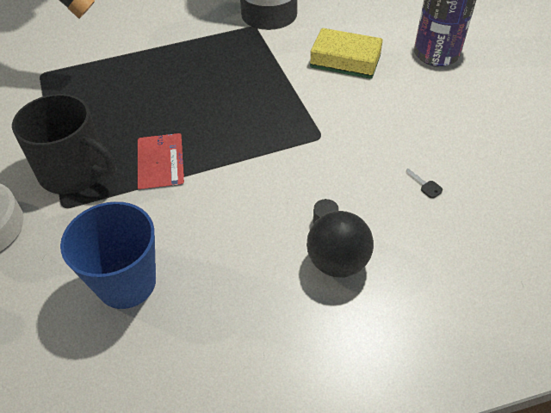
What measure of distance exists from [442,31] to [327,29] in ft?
0.521

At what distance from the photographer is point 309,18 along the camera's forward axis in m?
0.879

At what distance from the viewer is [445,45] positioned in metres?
0.764

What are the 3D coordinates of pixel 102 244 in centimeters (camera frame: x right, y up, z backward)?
(-17.4, -3.8, -56.9)

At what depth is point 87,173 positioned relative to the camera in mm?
647

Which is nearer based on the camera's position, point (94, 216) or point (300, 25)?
point (94, 216)

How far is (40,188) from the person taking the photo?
0.665 m

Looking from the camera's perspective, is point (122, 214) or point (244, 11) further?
point (244, 11)

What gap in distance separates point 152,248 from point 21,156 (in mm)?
286

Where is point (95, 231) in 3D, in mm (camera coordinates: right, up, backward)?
(-177, -24, -555)

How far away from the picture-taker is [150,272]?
21.24 inches

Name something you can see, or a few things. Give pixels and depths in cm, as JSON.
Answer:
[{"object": "key", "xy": [427, 187], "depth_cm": 65.2}, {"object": "cup", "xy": [113, 249], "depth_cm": 58.1}]

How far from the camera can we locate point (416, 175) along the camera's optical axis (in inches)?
26.17

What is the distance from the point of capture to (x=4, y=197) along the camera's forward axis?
2.002 feet

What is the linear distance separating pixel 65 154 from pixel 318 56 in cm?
36.5

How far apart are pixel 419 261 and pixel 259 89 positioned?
0.329 m

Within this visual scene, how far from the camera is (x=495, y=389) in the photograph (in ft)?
1.657

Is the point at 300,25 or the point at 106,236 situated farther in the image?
the point at 300,25
